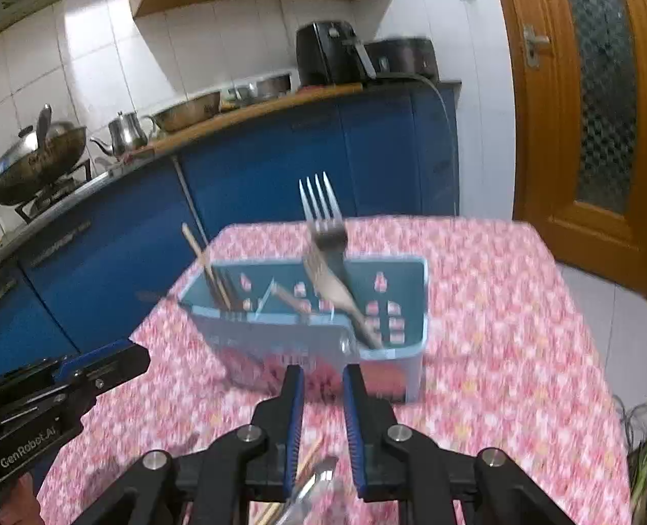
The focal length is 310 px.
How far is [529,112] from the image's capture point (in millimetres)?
958

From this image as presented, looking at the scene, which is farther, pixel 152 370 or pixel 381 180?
pixel 381 180

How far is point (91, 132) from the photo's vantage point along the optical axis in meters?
0.751

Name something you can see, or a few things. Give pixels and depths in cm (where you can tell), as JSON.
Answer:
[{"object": "pink floral tablecloth", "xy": [498, 349], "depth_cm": 25.7}, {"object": "wooden chopstick", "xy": [207, 267], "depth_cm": 27.2}, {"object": "light blue utensil holder", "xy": [320, 344], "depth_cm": 20.4}, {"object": "metal utensil", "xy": [307, 494], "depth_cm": 18.1}, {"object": "metal fork", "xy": [320, 212]}, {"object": "wooden handle", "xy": [345, 298], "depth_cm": 23.2}]

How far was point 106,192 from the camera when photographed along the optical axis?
476 millimetres

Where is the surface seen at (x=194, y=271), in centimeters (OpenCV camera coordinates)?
(-21.3, 1.2, 48.6)

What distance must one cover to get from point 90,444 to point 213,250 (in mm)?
381

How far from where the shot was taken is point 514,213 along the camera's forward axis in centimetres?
127.9

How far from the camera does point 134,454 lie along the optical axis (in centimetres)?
22.1

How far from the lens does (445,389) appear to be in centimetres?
24.2

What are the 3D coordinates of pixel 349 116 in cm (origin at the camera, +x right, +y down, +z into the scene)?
(7.7, -42.9, 83.9)

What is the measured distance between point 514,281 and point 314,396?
0.887ft

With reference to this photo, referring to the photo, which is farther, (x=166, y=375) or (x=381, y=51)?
(x=381, y=51)

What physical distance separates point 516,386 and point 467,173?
139.0 centimetres

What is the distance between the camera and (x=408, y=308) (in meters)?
0.246

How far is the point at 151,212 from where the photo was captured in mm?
555

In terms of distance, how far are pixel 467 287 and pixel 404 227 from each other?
169mm

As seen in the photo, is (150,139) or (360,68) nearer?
(150,139)
